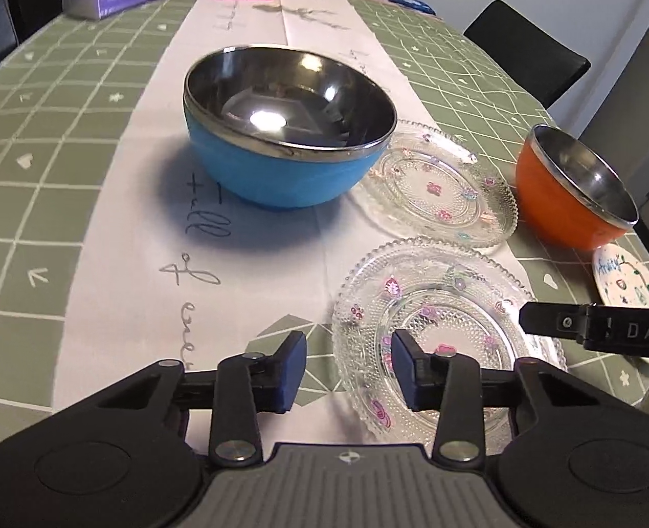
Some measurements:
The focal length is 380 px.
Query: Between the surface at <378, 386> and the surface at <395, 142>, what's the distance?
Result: ~221 mm
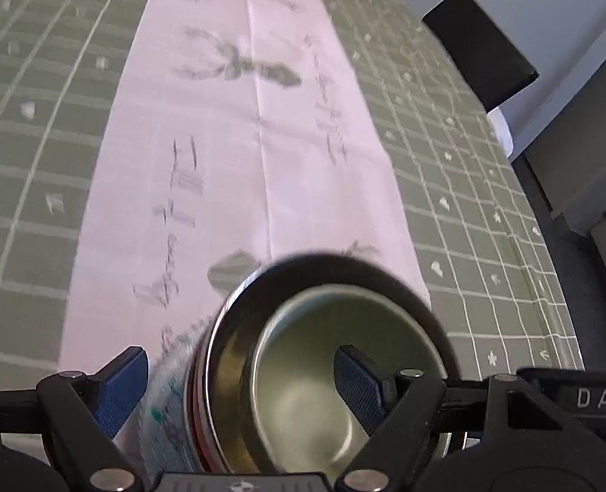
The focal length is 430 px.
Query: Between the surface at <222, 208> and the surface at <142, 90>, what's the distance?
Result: ~150 mm
